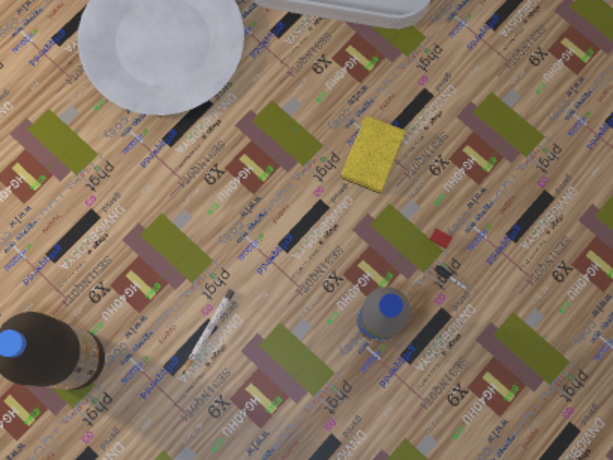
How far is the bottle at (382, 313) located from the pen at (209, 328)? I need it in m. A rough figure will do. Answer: 0.3 m or so.
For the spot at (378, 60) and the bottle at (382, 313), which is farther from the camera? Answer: The more distant is the spot at (378, 60).
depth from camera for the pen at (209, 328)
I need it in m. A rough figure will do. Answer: Maybe 1.4 m.
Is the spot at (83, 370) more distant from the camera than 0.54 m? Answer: yes
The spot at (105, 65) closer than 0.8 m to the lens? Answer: no
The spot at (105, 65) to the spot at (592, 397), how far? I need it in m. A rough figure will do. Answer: Best guess: 0.9 m.
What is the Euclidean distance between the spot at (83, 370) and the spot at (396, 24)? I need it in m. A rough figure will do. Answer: 0.7 m or so.
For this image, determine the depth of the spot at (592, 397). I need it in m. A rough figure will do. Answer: Its depth is about 1.3 m.
